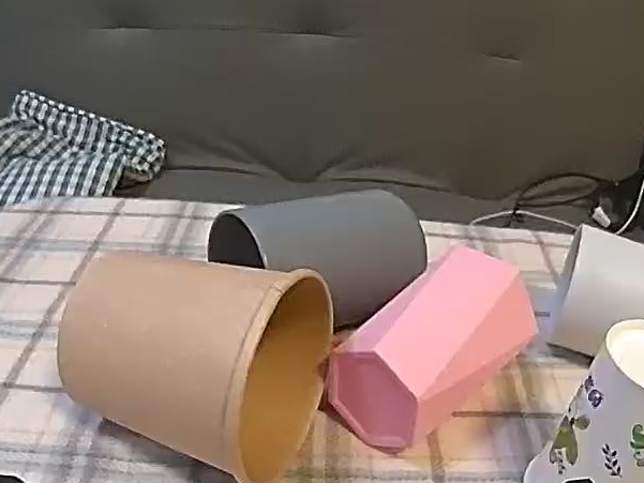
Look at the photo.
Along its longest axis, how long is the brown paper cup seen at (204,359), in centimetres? Roughly 11.5 cm.
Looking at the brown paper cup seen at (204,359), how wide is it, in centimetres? Roughly 7.1 cm.
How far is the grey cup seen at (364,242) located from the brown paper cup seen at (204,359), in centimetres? Roughly 13.4 cm.
